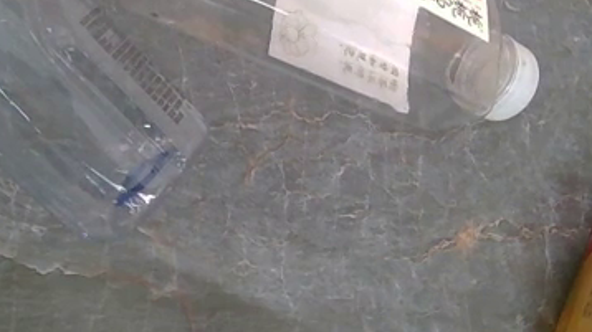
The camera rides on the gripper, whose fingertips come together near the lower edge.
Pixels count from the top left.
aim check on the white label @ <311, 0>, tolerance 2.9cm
Yes
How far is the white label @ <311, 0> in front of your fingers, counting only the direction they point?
Approximately 16.4cm
